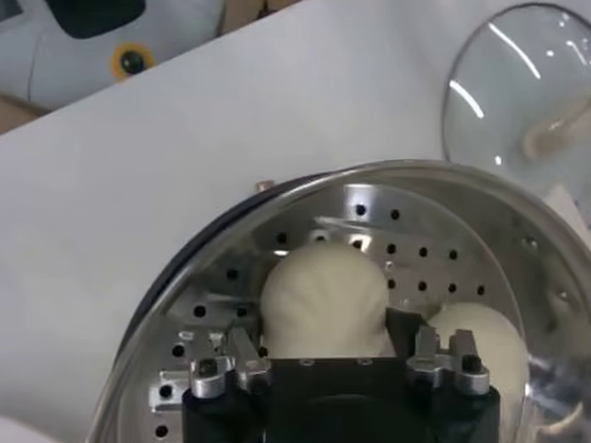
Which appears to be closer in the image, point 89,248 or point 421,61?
point 89,248

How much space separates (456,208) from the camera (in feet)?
0.850

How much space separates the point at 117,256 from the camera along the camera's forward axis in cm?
35.2

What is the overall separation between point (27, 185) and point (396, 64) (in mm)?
367

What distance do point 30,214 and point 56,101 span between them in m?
0.610

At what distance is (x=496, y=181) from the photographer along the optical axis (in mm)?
200

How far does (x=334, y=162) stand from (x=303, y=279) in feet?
0.659

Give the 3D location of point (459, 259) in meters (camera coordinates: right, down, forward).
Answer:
(0.115, 0.026, 0.277)

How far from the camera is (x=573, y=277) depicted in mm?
229

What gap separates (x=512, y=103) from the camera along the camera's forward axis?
46.4 centimetres

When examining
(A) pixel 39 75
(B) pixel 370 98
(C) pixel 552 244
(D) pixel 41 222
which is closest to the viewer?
(C) pixel 552 244

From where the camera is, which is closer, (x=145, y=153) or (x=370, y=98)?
(x=145, y=153)

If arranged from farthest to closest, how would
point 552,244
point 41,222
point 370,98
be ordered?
point 370,98 → point 41,222 → point 552,244

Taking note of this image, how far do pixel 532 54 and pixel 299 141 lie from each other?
12.39 inches

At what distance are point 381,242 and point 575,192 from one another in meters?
0.380

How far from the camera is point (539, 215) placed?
0.210 metres

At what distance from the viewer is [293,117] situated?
0.394m

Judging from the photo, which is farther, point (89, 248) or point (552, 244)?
point (89, 248)

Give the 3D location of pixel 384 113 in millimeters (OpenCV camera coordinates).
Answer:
(94, -114, 421)

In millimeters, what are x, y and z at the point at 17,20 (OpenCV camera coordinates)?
(-540, -391, 795)

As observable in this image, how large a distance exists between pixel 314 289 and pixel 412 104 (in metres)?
0.283

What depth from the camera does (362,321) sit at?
228 millimetres

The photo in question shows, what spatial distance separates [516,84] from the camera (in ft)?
1.526
